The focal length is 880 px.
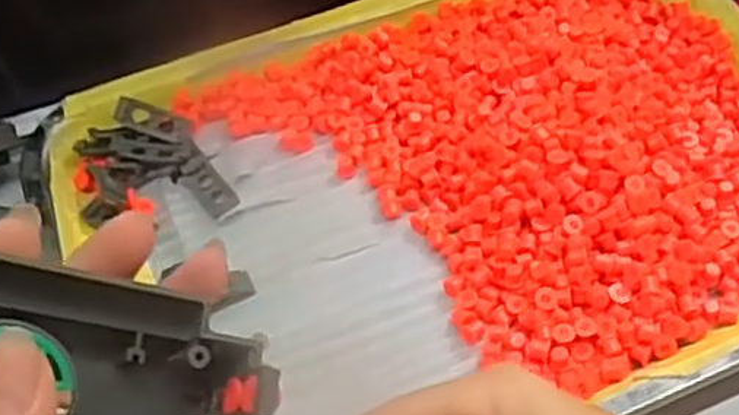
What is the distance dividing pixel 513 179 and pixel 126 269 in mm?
205

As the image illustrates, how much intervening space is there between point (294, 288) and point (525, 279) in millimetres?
101

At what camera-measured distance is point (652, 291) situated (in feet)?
1.12

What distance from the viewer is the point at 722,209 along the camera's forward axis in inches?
14.63

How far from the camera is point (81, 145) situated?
0.44 meters

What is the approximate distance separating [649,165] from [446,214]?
0.09m

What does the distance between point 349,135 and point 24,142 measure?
0.15 m

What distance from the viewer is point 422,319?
1.213 feet

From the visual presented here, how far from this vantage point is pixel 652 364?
33.1cm

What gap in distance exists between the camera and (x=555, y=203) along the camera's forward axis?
37.1 cm

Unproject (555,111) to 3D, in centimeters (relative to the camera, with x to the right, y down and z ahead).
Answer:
(8.5, -4.3, 39.8)

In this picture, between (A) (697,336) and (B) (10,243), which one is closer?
(B) (10,243)

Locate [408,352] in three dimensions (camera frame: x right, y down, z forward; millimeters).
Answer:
(16, 60, 361)

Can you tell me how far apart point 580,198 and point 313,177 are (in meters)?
0.13

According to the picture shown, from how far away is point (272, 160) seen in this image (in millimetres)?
426

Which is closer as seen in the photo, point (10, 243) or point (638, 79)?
point (10, 243)

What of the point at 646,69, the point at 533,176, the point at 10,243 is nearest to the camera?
the point at 10,243

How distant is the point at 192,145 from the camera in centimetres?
43.4

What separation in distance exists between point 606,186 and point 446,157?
7.6 centimetres

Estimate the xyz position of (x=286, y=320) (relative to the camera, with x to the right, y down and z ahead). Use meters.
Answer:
(-0.035, 0.049, 0.378)

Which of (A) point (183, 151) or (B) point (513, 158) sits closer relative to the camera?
(B) point (513, 158)

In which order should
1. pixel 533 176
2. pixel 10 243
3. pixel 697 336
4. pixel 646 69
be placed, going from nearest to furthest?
pixel 10 243, pixel 697 336, pixel 533 176, pixel 646 69

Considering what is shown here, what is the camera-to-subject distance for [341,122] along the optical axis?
43.1 centimetres
